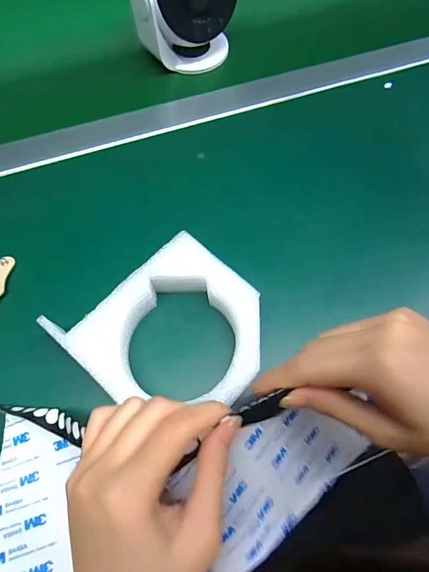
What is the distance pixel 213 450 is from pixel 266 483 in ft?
0.209

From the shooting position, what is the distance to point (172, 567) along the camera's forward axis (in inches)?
5.86

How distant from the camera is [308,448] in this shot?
0.229 m

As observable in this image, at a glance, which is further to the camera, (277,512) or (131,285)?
(131,285)

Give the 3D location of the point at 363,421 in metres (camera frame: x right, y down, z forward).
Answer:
(0.071, 0.064, 0.167)

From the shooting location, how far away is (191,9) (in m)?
0.362

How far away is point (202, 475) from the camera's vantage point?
168 millimetres

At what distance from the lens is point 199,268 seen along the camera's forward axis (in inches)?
11.01

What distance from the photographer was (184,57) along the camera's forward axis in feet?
1.365

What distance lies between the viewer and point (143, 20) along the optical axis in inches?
14.79

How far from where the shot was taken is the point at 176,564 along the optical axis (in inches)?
5.84

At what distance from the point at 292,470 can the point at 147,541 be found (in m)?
0.111

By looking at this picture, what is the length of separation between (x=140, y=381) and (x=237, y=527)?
0.122m

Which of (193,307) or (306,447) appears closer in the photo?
(306,447)

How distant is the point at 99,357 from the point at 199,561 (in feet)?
0.469

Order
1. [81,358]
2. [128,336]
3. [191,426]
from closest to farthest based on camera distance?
[191,426], [81,358], [128,336]

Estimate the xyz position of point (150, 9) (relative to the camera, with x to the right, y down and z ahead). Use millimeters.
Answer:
(-60, -267, 357)

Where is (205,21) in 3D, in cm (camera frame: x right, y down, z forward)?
(-0.8, -27.1, 37.6)

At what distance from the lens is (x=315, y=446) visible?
0.232m

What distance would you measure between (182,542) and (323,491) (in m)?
0.127

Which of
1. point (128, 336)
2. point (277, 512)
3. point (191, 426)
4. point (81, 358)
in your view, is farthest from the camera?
point (128, 336)

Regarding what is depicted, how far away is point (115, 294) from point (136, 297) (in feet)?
0.047

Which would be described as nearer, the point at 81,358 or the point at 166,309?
the point at 81,358
